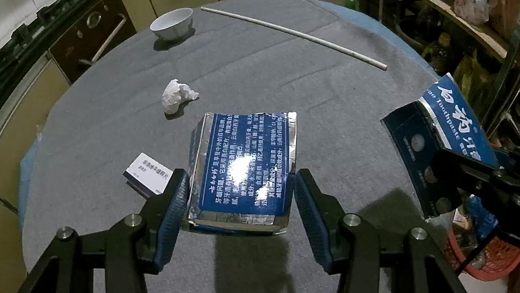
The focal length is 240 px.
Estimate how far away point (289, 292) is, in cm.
18.3
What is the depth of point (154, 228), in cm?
7.4
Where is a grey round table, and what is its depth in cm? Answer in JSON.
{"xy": [279, 63], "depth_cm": 42.5}
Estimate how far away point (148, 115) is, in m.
0.408
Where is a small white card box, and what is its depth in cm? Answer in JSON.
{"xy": [150, 177], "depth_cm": 29.7}
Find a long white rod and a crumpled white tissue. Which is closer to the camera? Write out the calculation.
Long white rod: at (296, 33), depth ≈ 48.0 cm
Crumpled white tissue: at (177, 96), depth ≈ 37.3 cm
Comparison: 37.3 < 48.0
Closer: crumpled white tissue
